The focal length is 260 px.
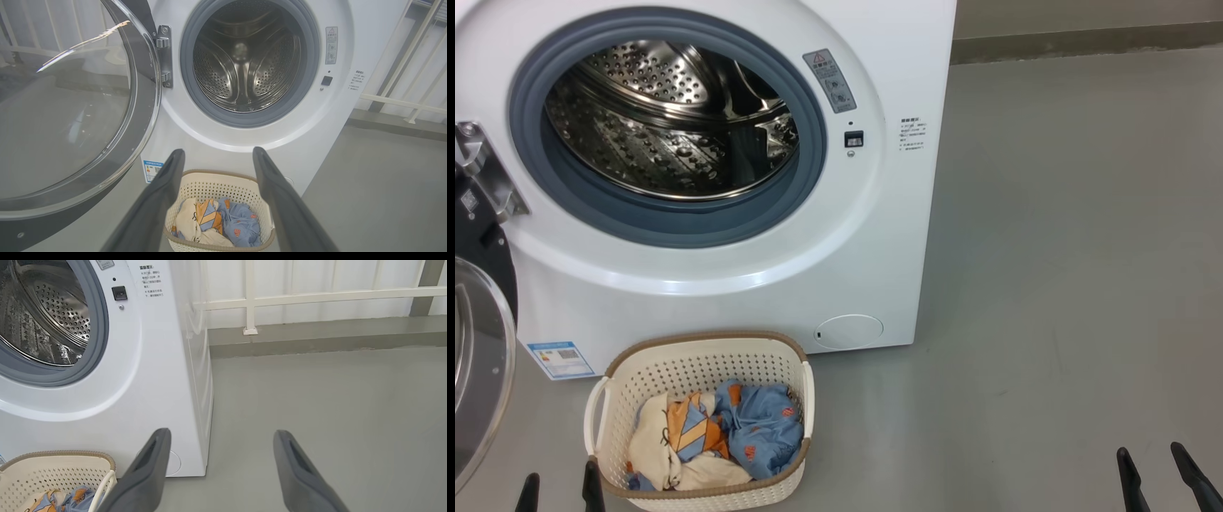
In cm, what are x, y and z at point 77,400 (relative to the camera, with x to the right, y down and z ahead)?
(-30.2, 3.0, 53.3)

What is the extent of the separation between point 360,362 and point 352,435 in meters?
0.493

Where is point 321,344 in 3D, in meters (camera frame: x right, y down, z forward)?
(0.441, -0.191, 1.220)

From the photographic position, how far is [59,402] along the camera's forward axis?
0.536 meters

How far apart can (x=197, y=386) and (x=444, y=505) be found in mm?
570

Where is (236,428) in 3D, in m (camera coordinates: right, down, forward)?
(0.038, 0.129, 0.808)

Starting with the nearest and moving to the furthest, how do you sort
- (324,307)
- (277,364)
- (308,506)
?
(308,506) → (277,364) → (324,307)

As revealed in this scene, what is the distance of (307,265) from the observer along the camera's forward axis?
1161 mm

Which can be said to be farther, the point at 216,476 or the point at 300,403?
the point at 300,403

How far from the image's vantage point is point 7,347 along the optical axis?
0.529 m

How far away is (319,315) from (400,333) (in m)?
0.359

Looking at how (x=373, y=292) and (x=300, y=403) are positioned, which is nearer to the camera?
(x=300, y=403)

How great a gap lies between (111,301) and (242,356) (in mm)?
875

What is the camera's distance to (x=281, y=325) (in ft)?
4.431

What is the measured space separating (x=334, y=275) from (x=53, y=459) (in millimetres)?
1195

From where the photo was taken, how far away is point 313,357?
1195 millimetres

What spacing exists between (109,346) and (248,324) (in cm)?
87.6

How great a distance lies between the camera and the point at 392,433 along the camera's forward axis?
0.735 m

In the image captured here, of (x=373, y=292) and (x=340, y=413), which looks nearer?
(x=340, y=413)

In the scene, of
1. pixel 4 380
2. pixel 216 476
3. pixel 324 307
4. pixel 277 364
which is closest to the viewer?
pixel 4 380

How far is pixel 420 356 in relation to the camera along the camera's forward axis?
1108 mm

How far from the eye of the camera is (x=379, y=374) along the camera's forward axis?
101.6cm

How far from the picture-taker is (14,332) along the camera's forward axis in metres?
0.552
